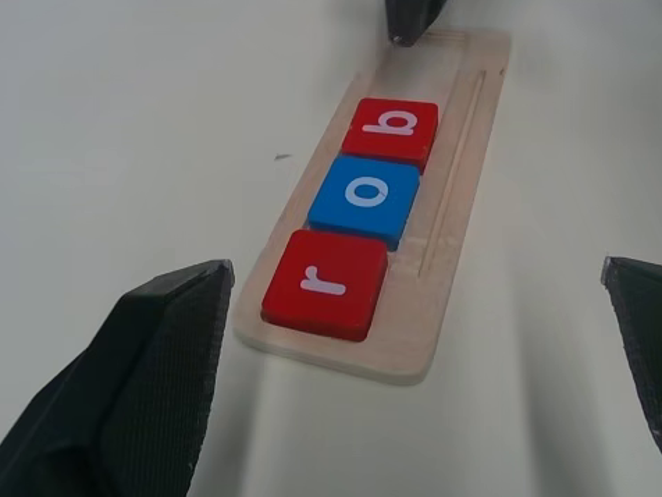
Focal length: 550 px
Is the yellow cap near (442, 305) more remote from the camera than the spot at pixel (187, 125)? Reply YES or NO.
yellow cap not visible

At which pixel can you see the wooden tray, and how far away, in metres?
(452, 247), 0.17 m

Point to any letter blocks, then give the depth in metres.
(365, 199), 0.18 m

